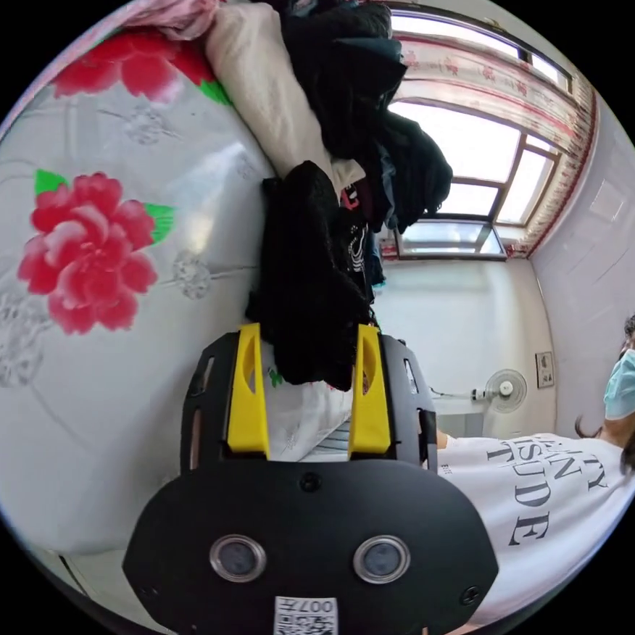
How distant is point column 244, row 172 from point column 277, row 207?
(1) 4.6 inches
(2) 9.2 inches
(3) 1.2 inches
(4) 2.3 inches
4
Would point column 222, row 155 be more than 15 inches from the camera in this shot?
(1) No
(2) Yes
1
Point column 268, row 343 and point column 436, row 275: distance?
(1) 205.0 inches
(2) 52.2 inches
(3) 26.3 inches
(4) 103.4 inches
4
